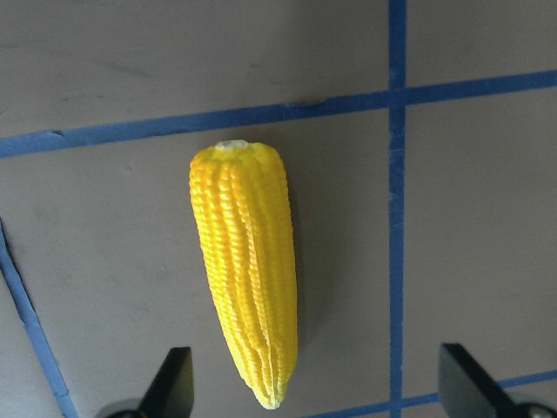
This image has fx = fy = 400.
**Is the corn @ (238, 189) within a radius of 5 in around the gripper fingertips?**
Yes

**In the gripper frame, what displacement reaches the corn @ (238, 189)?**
Left 1.3 in; up 2.5 in; forward 1.5 in

